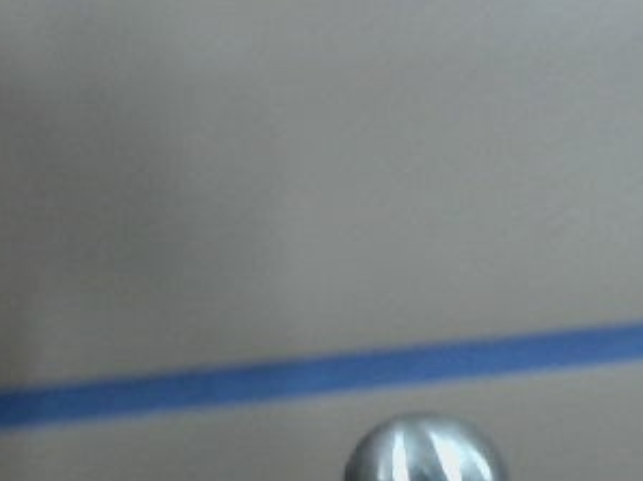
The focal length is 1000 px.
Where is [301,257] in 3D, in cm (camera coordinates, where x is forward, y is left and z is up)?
(25.6, 0.5, -0.4)

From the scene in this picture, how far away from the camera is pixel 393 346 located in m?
0.253

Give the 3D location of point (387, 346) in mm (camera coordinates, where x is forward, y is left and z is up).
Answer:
(253, -17, -27)

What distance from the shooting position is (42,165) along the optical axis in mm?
259

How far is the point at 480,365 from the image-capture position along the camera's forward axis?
9.95 inches

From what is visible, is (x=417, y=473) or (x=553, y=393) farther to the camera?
(x=553, y=393)

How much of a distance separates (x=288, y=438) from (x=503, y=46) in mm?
117

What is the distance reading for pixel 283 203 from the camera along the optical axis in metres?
0.259

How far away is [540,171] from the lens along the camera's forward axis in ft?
0.858

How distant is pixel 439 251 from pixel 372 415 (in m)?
0.045

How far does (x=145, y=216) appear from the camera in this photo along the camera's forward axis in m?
0.257

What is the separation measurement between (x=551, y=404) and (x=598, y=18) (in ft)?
0.342

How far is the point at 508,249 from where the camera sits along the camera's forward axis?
258mm

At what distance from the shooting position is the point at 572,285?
0.257m

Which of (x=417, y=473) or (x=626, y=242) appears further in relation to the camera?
(x=626, y=242)

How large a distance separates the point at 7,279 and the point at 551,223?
139 millimetres

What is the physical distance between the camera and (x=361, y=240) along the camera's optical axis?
0.257 m

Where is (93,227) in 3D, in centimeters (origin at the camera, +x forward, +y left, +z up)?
(25.7, 5.8, 0.3)

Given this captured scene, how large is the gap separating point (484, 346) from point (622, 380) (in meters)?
0.036

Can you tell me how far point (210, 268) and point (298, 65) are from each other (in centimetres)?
5.8
